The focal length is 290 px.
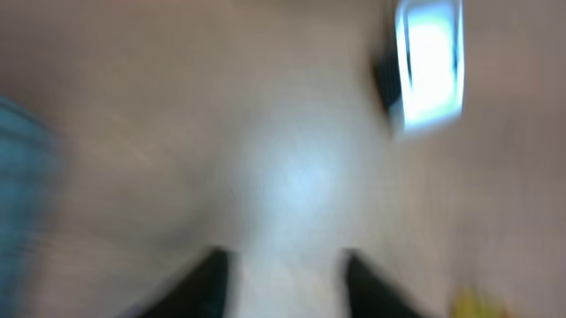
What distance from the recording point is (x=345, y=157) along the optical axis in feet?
1.267

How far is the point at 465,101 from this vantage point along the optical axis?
1.371 feet

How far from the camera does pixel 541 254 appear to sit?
1.380ft

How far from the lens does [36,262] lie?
0.325m

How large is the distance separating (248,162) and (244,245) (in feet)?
0.343

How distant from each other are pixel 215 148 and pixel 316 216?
156mm

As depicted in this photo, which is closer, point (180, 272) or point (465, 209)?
point (180, 272)

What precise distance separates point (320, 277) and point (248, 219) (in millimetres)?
121

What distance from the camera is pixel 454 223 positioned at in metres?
0.403

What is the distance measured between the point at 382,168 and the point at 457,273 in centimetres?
18.4

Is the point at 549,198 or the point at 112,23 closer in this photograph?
the point at 112,23

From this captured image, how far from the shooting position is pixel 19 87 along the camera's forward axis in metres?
0.334

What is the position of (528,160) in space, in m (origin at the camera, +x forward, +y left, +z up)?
(0.427, -0.368, -0.001)

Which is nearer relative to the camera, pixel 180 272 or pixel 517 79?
pixel 180 272

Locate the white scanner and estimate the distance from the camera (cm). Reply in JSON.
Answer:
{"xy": [432, 64], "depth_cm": 33.6}

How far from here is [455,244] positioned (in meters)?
0.402

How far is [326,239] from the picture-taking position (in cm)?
37.6

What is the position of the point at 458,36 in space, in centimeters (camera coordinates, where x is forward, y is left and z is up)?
(33.5, -20.6, 14.5)
